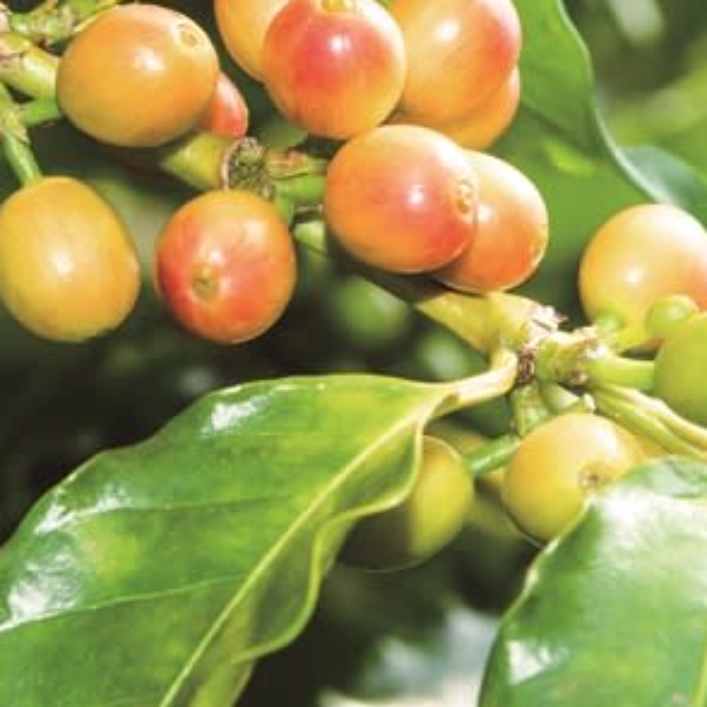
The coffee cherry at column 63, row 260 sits 293 millimetres from the camera.
